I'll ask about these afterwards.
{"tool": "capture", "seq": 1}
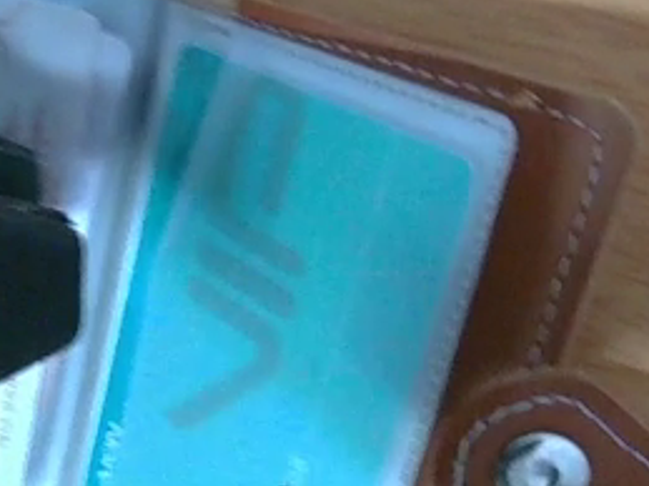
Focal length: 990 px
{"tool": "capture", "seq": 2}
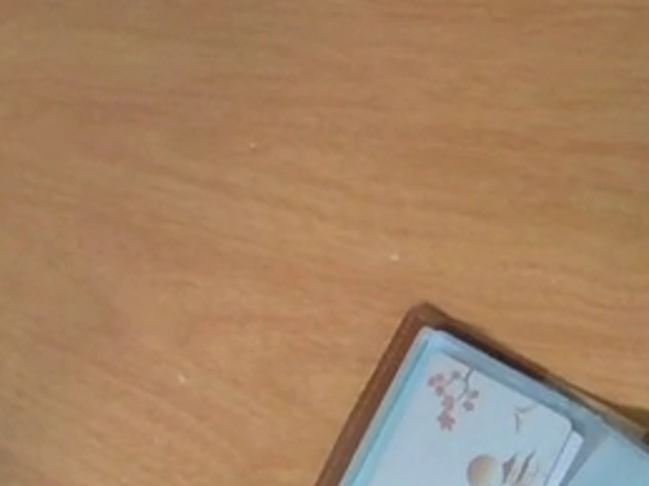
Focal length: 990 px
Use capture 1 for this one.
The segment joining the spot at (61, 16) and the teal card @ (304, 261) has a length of 5 cm.
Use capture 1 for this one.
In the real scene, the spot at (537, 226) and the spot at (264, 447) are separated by 5 cm, point to point.
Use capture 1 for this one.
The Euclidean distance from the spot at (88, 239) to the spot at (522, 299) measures 7 cm.
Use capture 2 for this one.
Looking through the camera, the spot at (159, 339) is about 45 cm away.
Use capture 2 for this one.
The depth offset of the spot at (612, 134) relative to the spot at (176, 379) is -8 cm.
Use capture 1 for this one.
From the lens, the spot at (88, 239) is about 15 cm away.
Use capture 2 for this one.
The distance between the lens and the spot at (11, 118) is 57 cm.
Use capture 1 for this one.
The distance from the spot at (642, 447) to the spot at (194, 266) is 7 cm.
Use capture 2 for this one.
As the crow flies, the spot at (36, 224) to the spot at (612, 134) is 31 cm.
